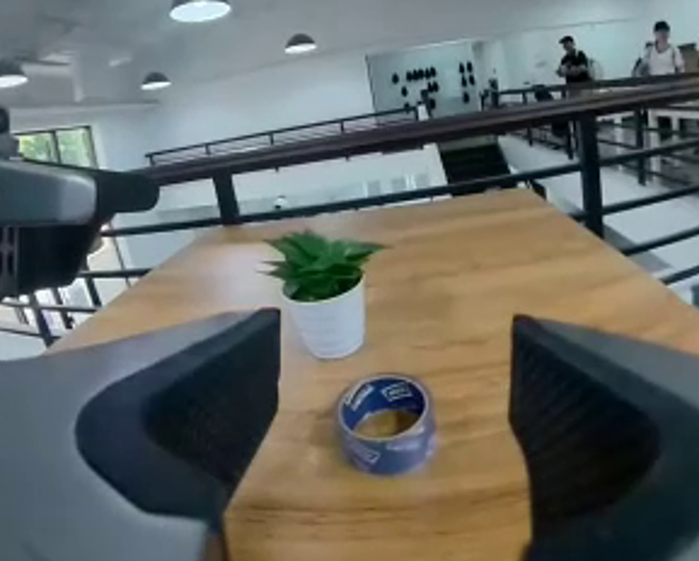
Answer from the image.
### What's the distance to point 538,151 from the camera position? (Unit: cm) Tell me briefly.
Measured from the camera, point 538,151 is 449.7 cm away.

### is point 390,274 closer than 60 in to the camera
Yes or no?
yes

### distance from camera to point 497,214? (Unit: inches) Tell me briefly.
The camera sees point 497,214 at a depth of 33.2 in.

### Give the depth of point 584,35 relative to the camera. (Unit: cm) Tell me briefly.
Along the camera's viewing axis, point 584,35 is 459.6 cm out.

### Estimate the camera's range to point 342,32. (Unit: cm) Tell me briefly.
In camera coordinates, point 342,32 has a depth of 521.8 cm.

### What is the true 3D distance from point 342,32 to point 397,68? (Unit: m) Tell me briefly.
In the real scene, point 342,32 and point 397,68 are separated by 1.193 m, point to point.

